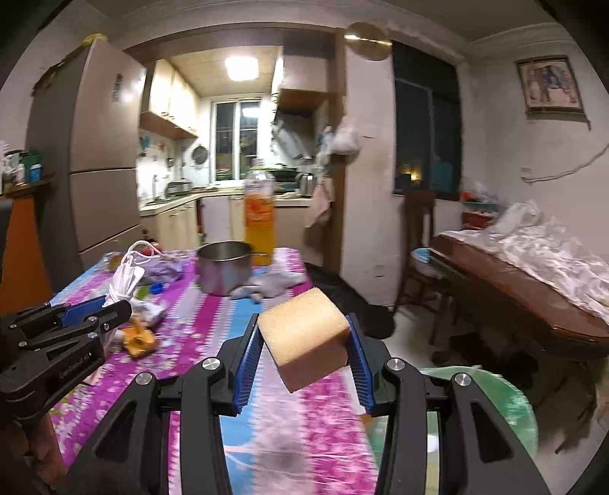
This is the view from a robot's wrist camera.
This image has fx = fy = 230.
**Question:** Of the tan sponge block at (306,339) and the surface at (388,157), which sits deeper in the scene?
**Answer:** the surface at (388,157)

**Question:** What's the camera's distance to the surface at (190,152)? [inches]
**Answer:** 116.6 in

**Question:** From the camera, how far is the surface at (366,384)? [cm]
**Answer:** 6.9 cm

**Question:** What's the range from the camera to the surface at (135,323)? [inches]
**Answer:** 12.3 in

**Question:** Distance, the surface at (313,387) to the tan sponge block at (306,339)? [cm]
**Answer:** 22.4 cm

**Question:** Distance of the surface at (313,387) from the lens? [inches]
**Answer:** 10.9 in

